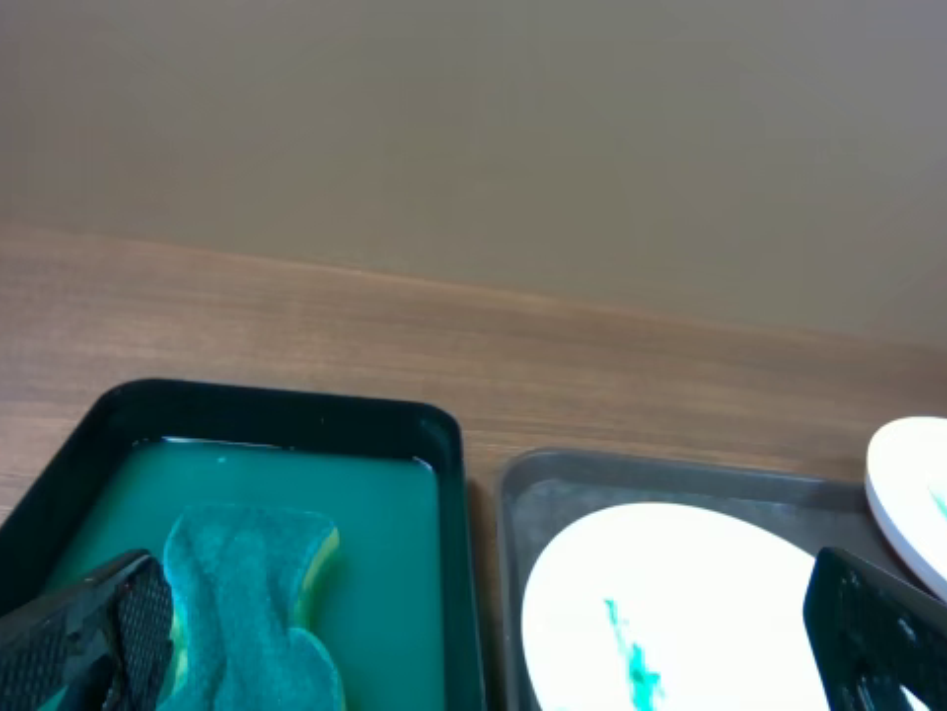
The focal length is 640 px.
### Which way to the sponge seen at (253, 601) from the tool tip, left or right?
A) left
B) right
A

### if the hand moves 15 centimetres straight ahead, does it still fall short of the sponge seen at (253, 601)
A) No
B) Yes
A

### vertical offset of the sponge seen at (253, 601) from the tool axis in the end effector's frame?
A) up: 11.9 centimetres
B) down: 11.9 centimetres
B

